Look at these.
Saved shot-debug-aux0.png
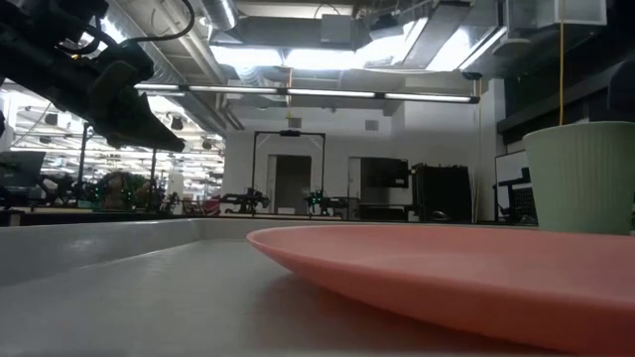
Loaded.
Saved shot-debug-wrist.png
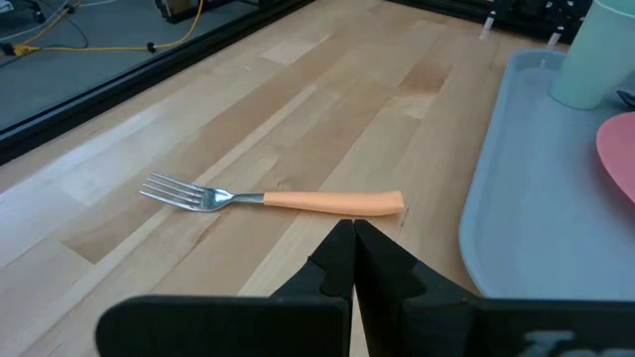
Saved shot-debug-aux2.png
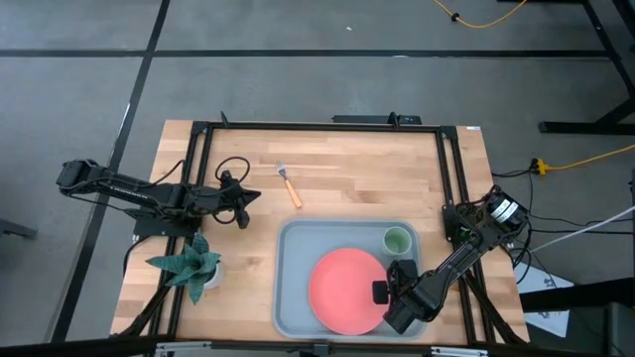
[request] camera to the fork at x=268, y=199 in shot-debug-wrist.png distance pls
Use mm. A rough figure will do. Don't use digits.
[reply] two hundred forty-seven millimetres
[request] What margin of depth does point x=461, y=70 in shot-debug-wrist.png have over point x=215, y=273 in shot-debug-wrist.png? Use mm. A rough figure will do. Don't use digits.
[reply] two hundred thirty-seven millimetres
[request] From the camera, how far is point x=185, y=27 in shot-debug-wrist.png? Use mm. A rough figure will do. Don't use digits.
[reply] two thousand three hundred fourteen millimetres
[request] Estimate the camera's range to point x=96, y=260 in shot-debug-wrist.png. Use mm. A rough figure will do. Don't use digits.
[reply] two hundred four millimetres
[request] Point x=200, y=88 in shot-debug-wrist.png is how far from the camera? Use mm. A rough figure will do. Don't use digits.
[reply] three hundred sixty millimetres
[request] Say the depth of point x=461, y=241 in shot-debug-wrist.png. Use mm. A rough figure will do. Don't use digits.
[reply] two hundred twenty-one millimetres
